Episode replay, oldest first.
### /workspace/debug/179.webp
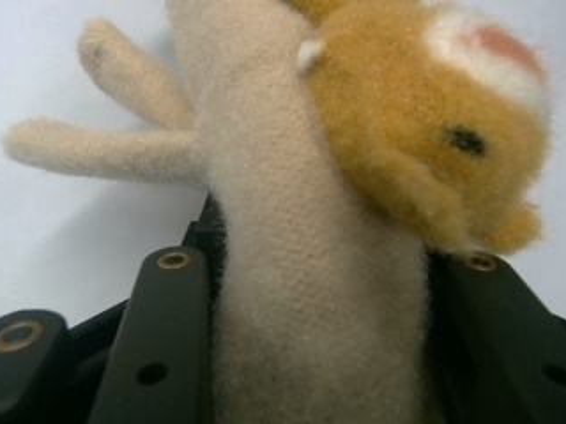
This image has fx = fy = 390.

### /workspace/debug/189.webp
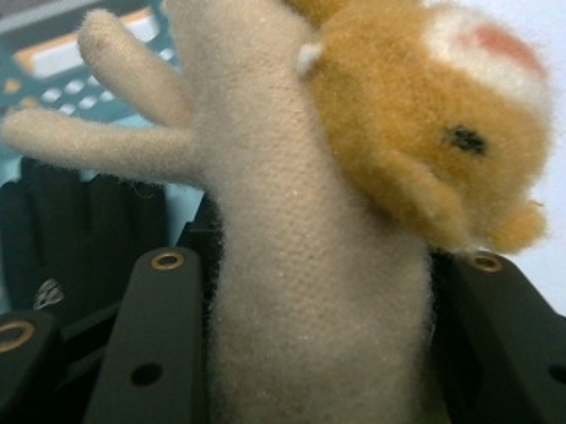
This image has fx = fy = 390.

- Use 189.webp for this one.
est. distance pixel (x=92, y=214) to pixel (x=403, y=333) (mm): 193
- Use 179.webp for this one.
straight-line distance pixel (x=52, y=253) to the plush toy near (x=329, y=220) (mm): 111
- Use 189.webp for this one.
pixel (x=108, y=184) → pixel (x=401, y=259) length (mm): 193
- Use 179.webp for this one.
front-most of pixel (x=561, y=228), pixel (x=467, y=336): pixel (x=467, y=336)
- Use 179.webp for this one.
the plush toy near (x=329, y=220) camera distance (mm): 69
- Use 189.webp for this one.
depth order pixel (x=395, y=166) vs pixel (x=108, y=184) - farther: pixel (x=108, y=184)
